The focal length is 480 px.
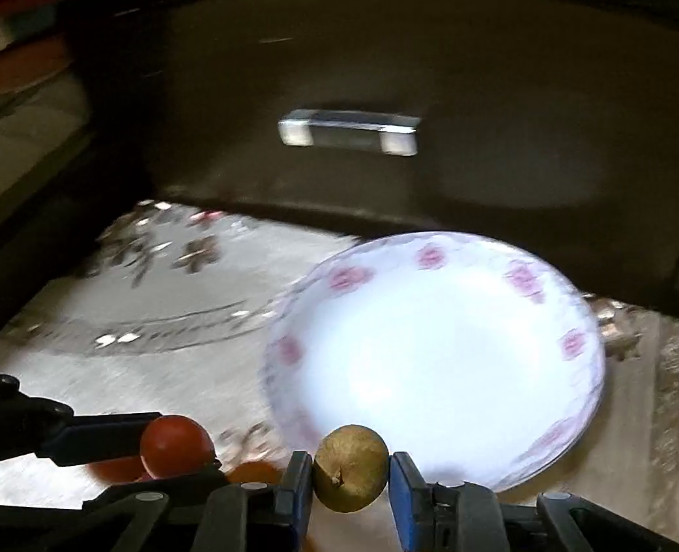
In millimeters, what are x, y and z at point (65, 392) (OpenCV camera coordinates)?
(-190, 74, 287)

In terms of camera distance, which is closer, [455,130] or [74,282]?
[455,130]

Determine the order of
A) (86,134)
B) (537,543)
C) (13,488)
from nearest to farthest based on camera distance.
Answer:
(537,543) < (13,488) < (86,134)

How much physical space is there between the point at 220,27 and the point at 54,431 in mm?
275

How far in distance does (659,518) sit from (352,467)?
0.172 metres

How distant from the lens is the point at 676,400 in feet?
0.731

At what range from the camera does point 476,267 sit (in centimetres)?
29.9

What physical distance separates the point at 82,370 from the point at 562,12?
14.56 inches

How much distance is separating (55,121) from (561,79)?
41.5 centimetres

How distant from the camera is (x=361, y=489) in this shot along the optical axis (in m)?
0.125

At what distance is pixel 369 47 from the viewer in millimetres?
267

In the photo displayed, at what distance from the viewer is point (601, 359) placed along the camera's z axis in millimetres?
213

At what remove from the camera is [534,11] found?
0.694 feet

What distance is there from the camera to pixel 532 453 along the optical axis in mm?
192

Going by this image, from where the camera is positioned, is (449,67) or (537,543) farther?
(449,67)

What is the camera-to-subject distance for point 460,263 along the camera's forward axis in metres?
0.303

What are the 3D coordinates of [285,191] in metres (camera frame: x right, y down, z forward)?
(-0.043, -0.067, 0.376)

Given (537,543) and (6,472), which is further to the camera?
(6,472)

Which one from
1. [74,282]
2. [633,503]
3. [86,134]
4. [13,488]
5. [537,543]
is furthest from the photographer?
[86,134]

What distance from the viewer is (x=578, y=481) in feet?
0.662

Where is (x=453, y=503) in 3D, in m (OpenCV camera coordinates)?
(0.025, 0.048, 0.093)

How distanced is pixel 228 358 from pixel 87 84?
0.997 feet

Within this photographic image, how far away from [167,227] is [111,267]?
0.061 meters
